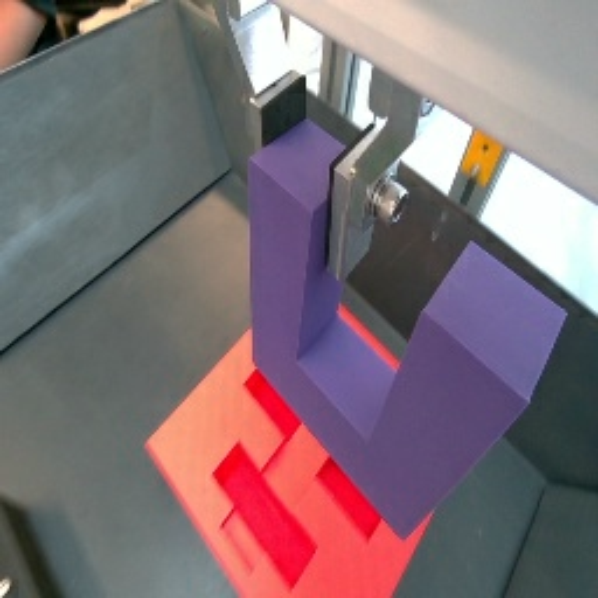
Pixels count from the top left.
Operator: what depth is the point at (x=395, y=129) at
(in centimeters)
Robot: 11 centimeters
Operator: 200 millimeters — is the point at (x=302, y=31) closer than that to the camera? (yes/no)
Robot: no
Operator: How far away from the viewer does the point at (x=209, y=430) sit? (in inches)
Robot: 14 inches
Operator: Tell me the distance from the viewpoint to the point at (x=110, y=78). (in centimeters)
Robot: 50 centimeters
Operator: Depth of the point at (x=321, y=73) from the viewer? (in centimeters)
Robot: 51 centimeters
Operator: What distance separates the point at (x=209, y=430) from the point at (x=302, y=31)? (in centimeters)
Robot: 49 centimeters
